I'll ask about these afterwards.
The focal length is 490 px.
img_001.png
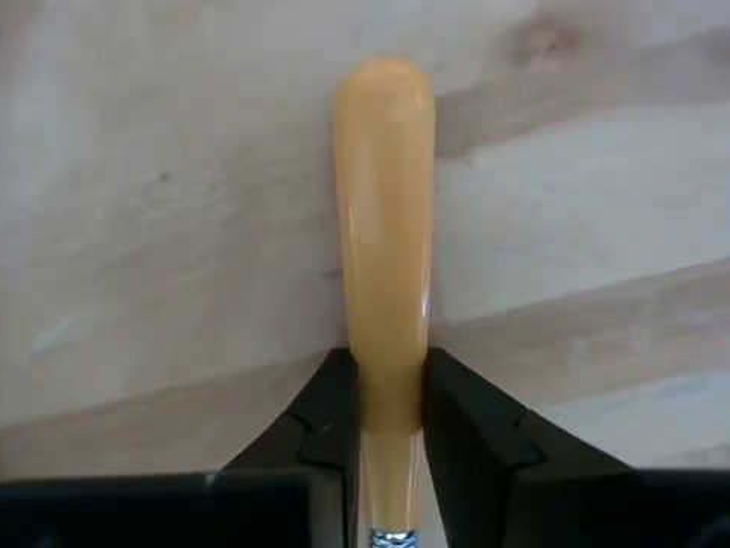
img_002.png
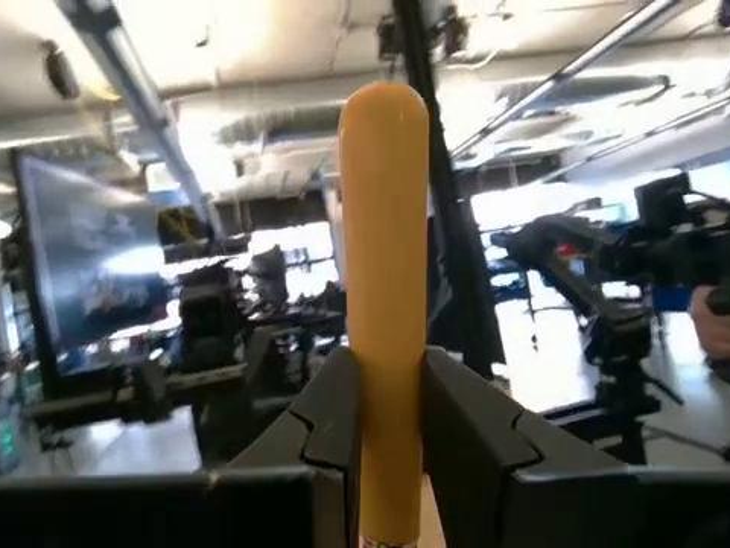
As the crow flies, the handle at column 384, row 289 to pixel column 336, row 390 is 0.9 inches.
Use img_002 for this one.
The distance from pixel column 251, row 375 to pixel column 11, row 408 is 193.2 inches.
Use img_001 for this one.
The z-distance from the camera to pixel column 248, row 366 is 4.0 inches.
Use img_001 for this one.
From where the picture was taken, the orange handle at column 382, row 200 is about 3.5 inches away.
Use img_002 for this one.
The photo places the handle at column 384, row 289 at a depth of 3.8 inches.
